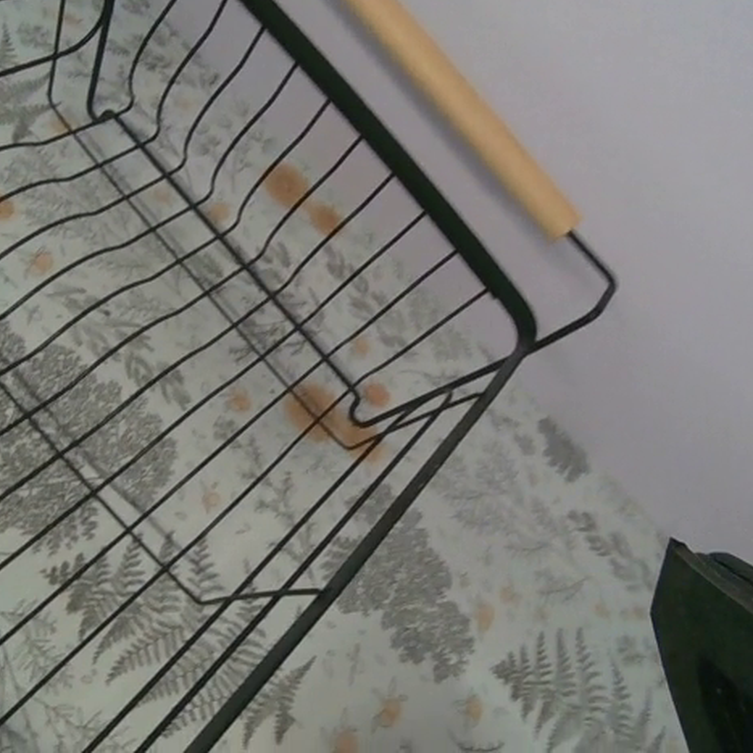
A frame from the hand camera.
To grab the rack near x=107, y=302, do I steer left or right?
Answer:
left
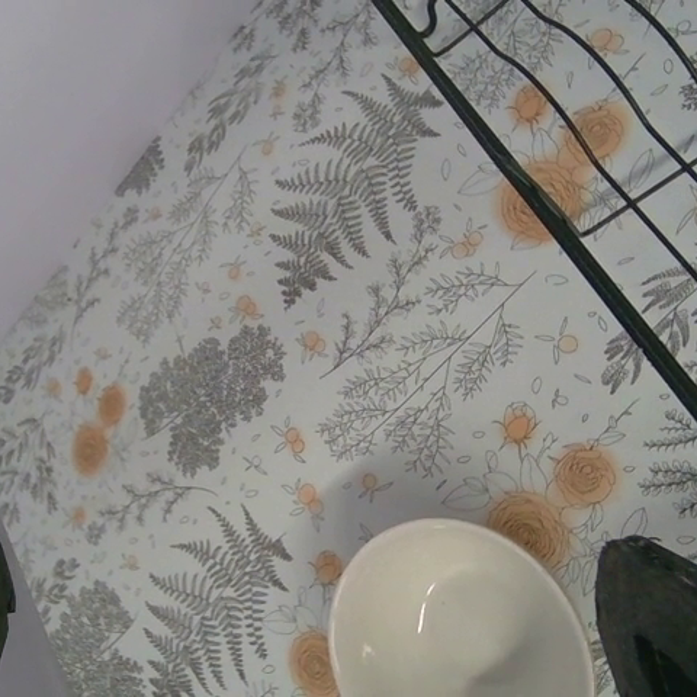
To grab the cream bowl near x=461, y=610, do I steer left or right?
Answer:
right
